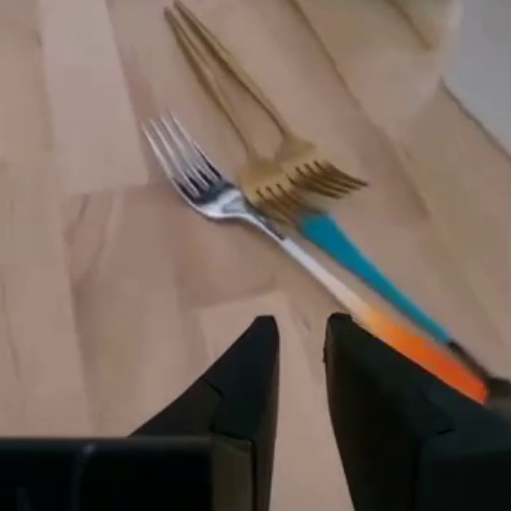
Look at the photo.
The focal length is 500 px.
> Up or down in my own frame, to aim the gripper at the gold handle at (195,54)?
up
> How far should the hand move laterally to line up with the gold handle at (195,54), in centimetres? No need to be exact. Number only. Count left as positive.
5
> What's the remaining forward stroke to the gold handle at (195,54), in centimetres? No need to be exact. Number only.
25
